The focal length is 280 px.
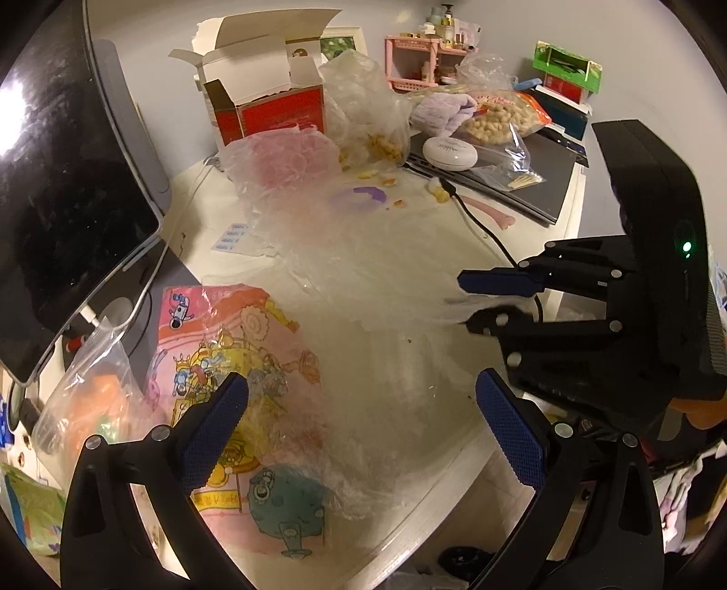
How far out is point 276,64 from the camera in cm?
23.3

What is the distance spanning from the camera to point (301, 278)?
0.24m

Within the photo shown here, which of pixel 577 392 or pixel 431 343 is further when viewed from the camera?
pixel 431 343

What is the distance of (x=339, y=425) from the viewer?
16.1cm

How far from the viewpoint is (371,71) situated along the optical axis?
238 millimetres

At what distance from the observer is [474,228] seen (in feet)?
0.89

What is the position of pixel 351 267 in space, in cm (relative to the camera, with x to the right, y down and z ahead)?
(-0.8, -2.4, 24.2)

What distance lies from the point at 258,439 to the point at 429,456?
0.351 feet

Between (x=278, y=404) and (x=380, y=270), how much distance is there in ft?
0.45

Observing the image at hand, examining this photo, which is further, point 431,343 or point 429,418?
point 431,343

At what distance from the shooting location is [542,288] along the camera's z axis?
14.6 cm

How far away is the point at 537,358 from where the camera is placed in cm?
10.5

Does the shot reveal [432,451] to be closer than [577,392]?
No

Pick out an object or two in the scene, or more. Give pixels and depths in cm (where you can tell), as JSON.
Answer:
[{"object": "dark monitor", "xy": [59, 181]}, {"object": "open red box", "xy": [272, 108], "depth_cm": 23.1}, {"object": "white case", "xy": [449, 151], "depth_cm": 29.6}, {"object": "black cable", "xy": [491, 236]}, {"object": "pink cartoon-printed plastic bag", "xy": [236, 363], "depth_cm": 17.9}, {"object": "laptop", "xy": [545, 172], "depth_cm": 32.9}]

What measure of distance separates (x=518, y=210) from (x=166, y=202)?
0.37 metres

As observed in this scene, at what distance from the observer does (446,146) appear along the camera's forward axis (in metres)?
0.30

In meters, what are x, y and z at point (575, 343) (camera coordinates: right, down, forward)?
(0.094, 0.022, 0.095)

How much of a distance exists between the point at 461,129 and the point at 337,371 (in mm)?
384
